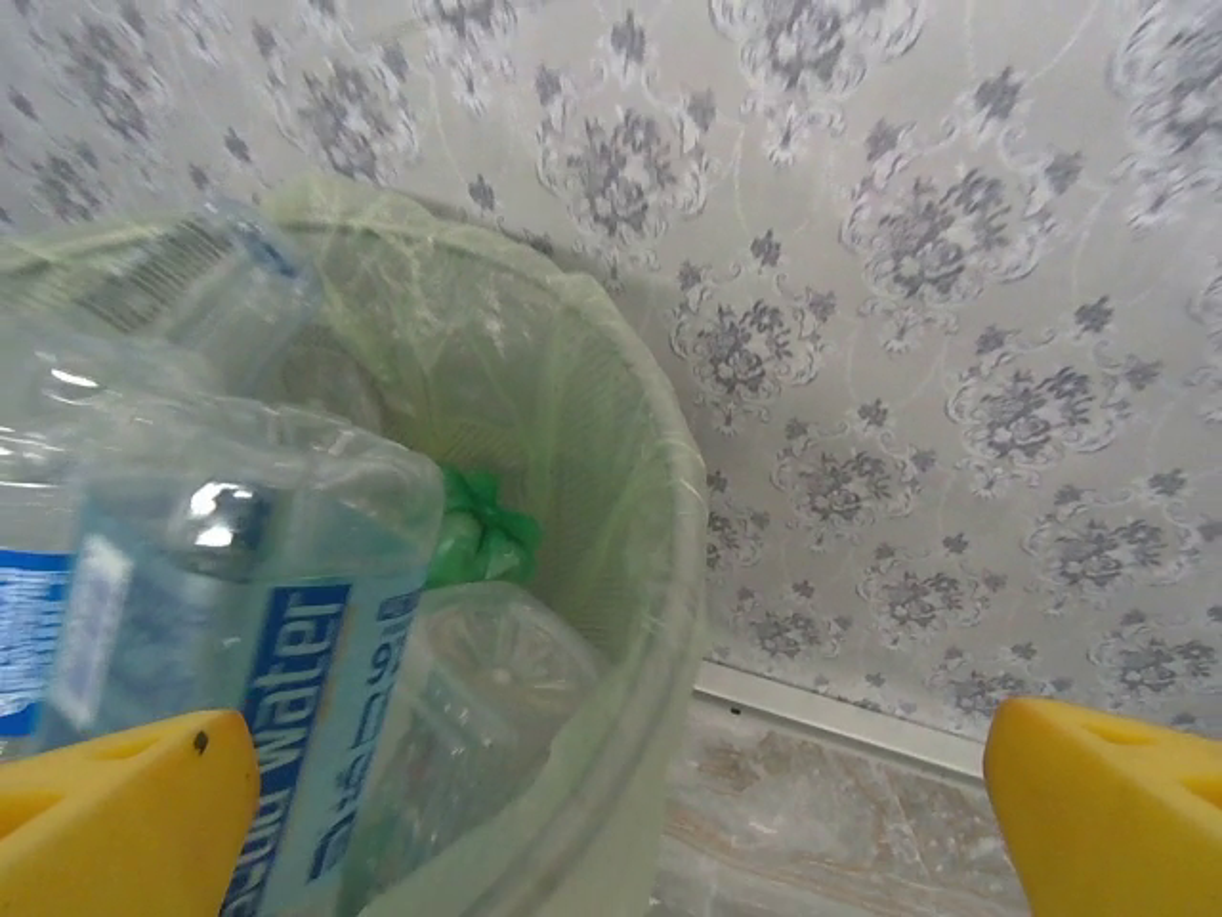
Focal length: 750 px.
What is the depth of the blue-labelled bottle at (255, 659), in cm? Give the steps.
Physical span ≈ 6.2 cm
Edges: (68, 607), (388, 696)
Span in pixels = sqrt((388 - 68)^2 + (696 - 607)^2) = 332 px
Depth = focal length * physical span / span in pixels = 750 * 6.2 / 332 = 14.0 cm
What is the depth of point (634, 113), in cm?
26.0
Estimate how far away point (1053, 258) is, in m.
0.249
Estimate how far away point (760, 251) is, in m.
0.280
